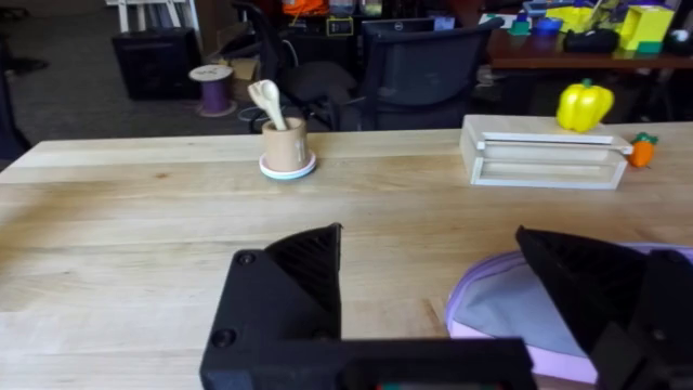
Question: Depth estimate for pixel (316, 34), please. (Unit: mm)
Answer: 2731 mm

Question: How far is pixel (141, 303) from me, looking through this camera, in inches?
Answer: 15.8 in

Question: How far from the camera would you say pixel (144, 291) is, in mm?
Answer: 414 mm

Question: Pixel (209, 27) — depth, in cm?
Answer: 347.6 cm

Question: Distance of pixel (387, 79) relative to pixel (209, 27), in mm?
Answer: 2857 mm

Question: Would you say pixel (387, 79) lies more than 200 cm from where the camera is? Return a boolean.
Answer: false

